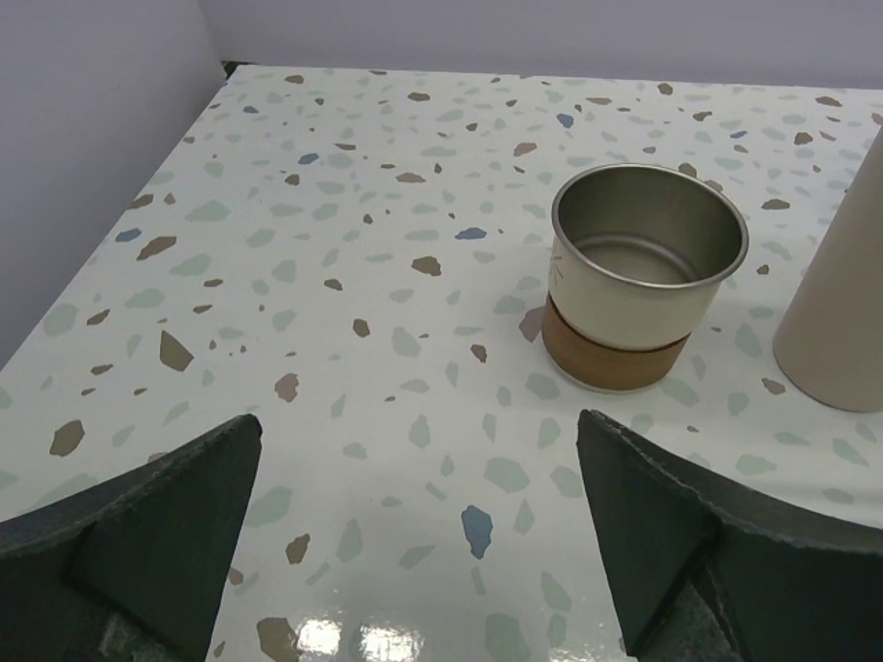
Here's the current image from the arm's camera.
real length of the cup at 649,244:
10.3 cm.
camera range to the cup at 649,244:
26.5 cm.
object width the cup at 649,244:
7.1 cm.
